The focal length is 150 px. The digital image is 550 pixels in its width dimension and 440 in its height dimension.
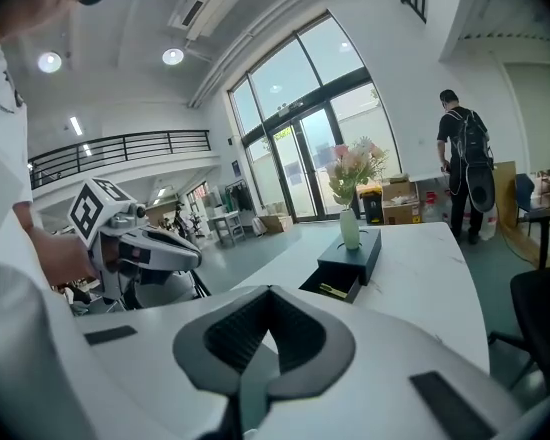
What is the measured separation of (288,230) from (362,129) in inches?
103.90

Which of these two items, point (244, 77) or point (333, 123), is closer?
point (333, 123)

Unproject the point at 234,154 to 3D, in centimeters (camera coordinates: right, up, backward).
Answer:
(-116.4, 187.9, -403.8)

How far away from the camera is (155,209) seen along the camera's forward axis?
4.850 meters

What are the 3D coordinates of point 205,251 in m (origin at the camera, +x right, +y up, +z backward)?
(-1.865, -0.862, -3.829)

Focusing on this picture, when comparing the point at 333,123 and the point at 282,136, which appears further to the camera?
the point at 282,136

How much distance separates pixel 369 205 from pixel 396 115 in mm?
1574

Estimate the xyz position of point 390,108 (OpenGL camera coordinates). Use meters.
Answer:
(1.866, 1.758, -1.719)

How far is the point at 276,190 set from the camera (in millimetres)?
3958

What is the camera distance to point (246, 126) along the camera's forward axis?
3851 millimetres

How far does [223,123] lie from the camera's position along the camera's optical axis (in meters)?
3.862

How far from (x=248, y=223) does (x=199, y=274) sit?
2.141 meters

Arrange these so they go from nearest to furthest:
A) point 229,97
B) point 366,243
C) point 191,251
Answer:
point 191,251 → point 366,243 → point 229,97

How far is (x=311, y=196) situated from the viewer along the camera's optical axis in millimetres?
3397

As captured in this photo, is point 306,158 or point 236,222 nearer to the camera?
point 306,158

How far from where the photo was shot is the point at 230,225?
3.891 meters

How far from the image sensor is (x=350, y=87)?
6.649ft

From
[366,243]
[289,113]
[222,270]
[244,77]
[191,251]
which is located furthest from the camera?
[244,77]

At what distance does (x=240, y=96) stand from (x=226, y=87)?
57.6 centimetres

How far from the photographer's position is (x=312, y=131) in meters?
2.884

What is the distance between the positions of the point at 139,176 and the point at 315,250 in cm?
418.4

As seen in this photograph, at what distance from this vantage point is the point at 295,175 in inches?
137.44

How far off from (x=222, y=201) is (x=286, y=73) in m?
3.924
